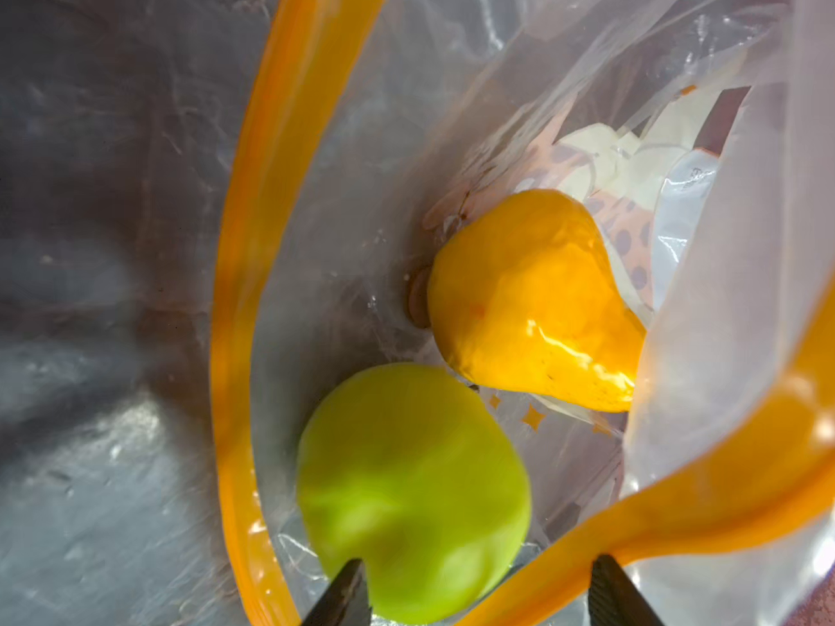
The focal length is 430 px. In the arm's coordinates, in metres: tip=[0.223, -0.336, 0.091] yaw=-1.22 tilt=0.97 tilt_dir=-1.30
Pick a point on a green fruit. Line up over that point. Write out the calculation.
Green fruit: at (412, 485)
Going straight down, the gripper lands at: (325, 468)
Gap right in the picture: about 0.012 m
Gap up in the picture: about -0.004 m
Picture right, in the arm's axes = (cos(yaw), sin(yaw)) = (cos(-1.22), sin(-1.22)) = (0.344, -0.939)
Picture up, in the arm's axes = (-sin(yaw), cos(yaw)) = (0.939, 0.344)
Move = gap right * picture right + gap up * picture up = 0.012 * (0.344, -0.939) + (-0.004) * (0.939, 0.344) = (0.000, -0.013) m
Target = tip + move = (0.223, -0.336) + (0.000, -0.013) = (0.223, -0.349) m
Length of the move = sqrt(0.000^2 + (-0.013)^2) = 0.013 m
Lined up to begin with (within 0.02 m)? 0.013 < 0.02, so yes
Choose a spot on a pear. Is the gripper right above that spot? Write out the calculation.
Pear: at (528, 297)
Going straight down, the gripper lands at: (325, 468)
Gap right in the picture: about 0.071 m
Gap up in the picture: about 0.027 m
Picture right, in the arm's axes = (cos(yaw), sin(yaw)) = (cos(-1.22), sin(-1.22)) = (0.344, -0.939)
Picture up, in the arm's axes = (-sin(yaw), cos(yaw)) = (0.939, 0.344)
Move = gap right * picture right + gap up * picture up = 0.071 * (0.344, -0.939) + 0.027 * (0.939, 0.344) = (0.050, -0.057) m
Target = tip + move = (0.223, -0.336) + (0.050, -0.057) = (0.273, -0.393) m
Length of the move = sqrt(0.050^2 + (-0.057)^2) = 0.076 m
Lined up (within 0.02 m)? 0.076 >= 0.02, so no
